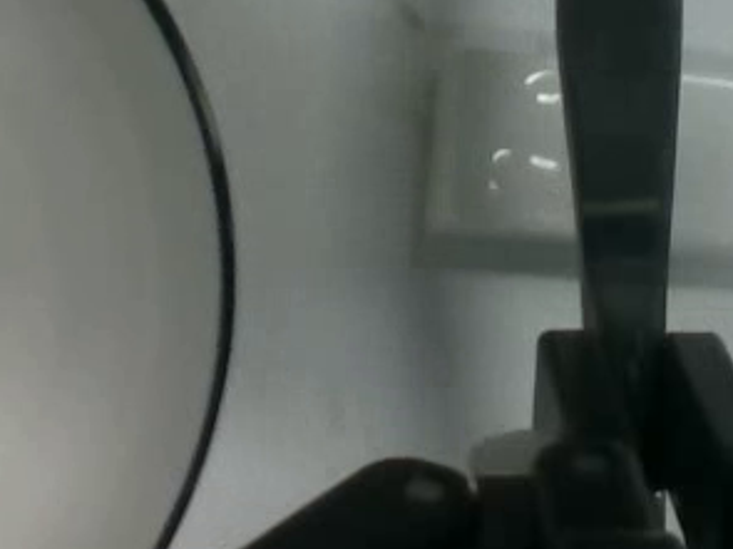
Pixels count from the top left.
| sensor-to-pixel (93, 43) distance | 25.1 cm |
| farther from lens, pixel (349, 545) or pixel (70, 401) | Pixel (70, 401) |
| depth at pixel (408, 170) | 25.9 cm |
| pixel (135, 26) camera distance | 24.7 cm |
